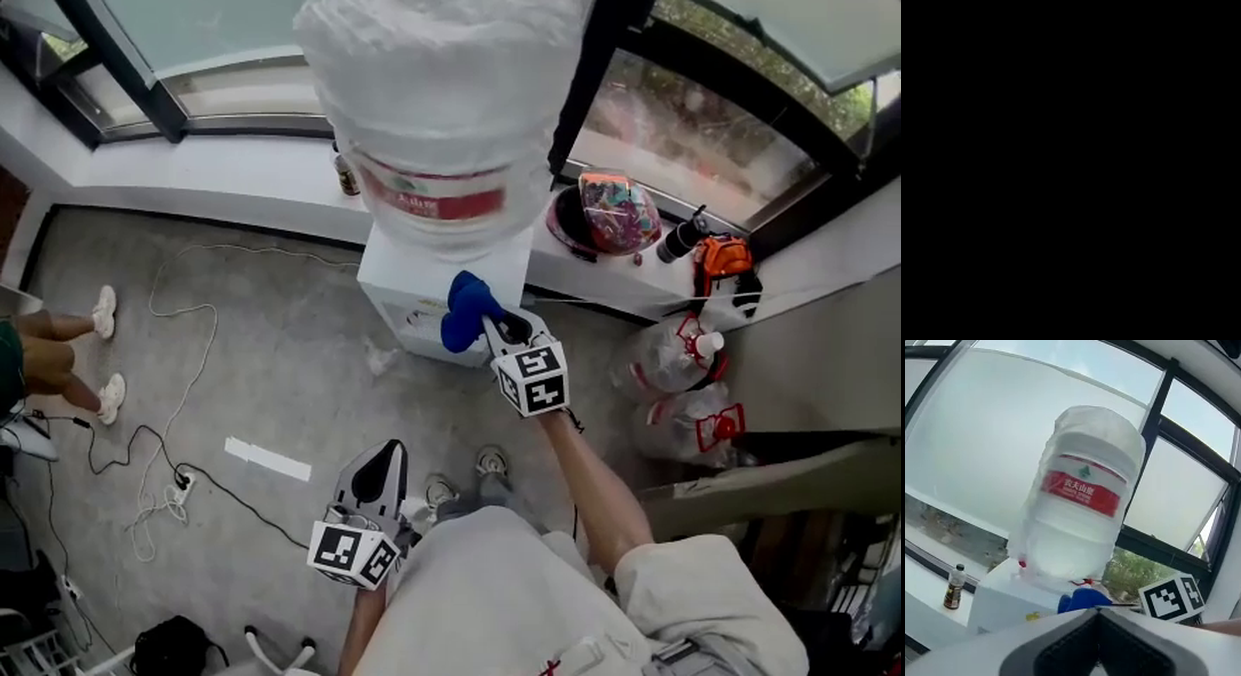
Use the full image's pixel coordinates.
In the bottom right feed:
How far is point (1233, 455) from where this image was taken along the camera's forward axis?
1.166 metres

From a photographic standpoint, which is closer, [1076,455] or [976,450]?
[1076,455]

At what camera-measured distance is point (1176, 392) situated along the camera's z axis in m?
1.151

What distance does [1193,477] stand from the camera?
3.763 ft

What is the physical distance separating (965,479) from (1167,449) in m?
1.431

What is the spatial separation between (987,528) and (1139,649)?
1.174 meters

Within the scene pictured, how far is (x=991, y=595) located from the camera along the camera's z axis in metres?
0.323

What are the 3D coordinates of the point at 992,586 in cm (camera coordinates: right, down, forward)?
(-17.5, 16.2, 33.5)

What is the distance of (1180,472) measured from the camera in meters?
1.146

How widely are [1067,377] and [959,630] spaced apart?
1.691 meters

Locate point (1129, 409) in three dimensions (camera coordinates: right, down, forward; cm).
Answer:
(38.6, -72.4, 112.6)

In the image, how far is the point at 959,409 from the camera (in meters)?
1.113

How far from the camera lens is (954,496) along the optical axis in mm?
1084

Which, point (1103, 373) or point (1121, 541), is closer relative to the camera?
point (1121, 541)

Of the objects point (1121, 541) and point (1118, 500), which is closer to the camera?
point (1118, 500)

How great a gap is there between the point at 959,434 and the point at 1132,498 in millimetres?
1282

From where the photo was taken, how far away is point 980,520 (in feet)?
3.537

